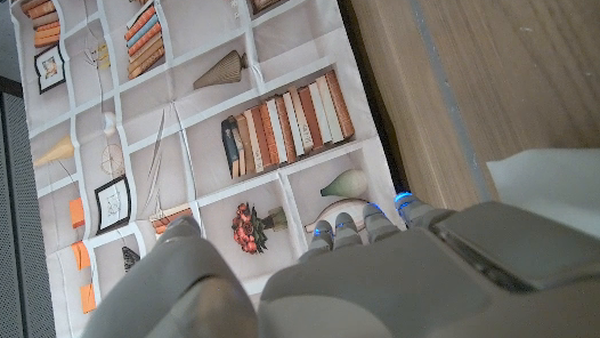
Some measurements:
Question: How far back from the lens is the spot at pixel 13,196? Answer in m. A rough figure will do. Digits only.
Answer: 1.03

Question: Need depth of the napkin at pixel 565,187 from the camera. Answer in m. A rough figure will do. Digits only.
Answer: 0.11

Question: distance camera the spot at pixel 281,142
Answer in m. A rough figure will do. Digits only.
Answer: 0.50

Question: Please estimate how far the napkin at pixel 565,187 lies from the spot at pixel 408,45. Answer in m. A rough figure will do. Digits only.
Answer: 0.25

Question: What depth would a depth sensor at the camera report for the spot at pixel 283,257? Answer in m. A rough figure will do. Digits only.
Answer: 0.48

